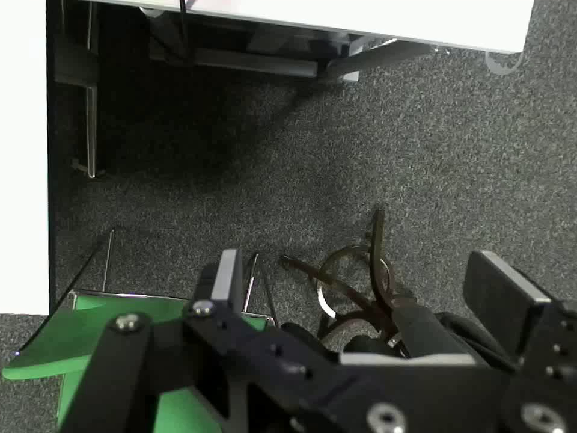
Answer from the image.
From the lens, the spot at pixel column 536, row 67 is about 1.414 m away.
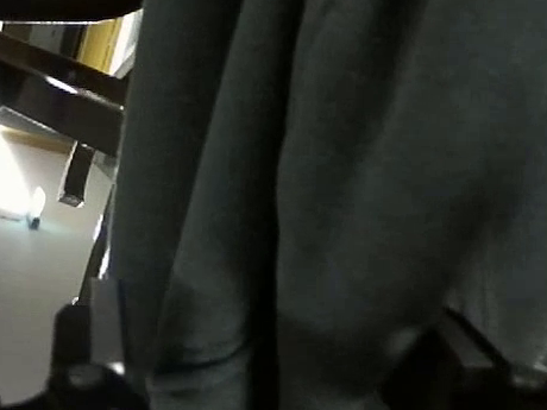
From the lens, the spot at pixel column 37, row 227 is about 5.816 m away.
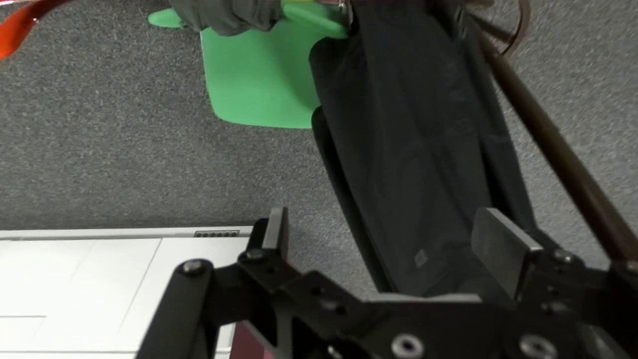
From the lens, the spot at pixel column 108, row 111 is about 1.790 m away.
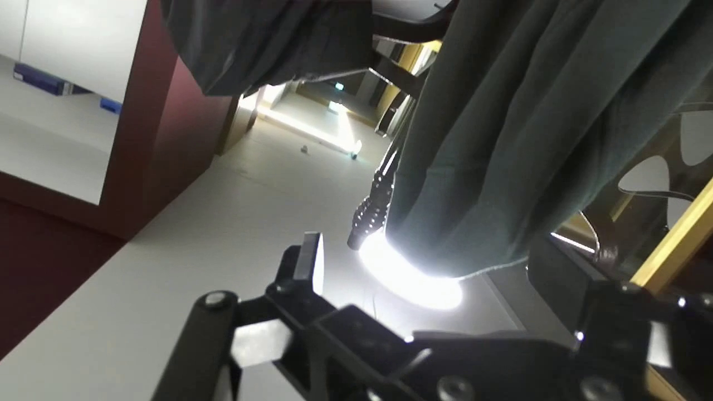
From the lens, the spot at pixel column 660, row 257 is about 2.142 m away.
